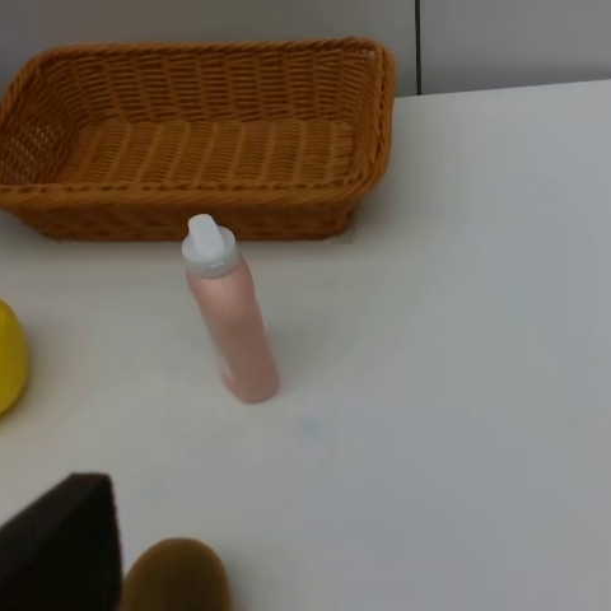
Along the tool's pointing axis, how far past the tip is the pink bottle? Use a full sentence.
The pink bottle lies ahead of the gripper tips, along the gripper axis, by 27.3 centimeters.

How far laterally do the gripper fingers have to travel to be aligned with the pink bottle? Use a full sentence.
Seen from the wrist camera, the pink bottle is offset from the fingertips by 7.2 centimeters left.

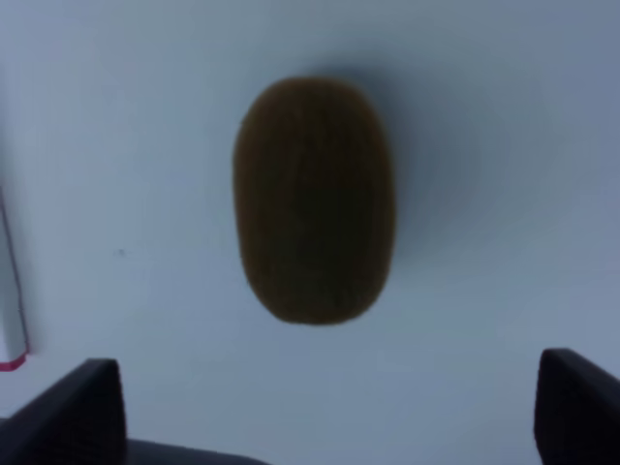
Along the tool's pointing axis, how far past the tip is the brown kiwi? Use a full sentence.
The brown kiwi lies ahead of the gripper tips, along the gripper axis, by 7.1 centimeters.

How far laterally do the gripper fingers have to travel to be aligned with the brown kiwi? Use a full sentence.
Seen from the wrist camera, the brown kiwi is offset from the fingertips by 0.2 centimeters left.

